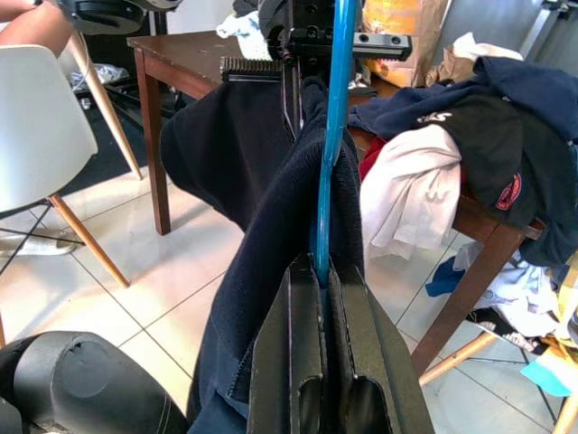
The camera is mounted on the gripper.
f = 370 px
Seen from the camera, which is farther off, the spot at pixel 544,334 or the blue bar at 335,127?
spot at pixel 544,334
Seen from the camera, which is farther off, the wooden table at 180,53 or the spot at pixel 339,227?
wooden table at 180,53
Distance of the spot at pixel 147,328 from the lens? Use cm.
107
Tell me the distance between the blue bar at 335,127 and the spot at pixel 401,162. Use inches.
20
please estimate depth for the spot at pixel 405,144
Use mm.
557
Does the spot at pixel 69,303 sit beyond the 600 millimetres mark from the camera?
yep
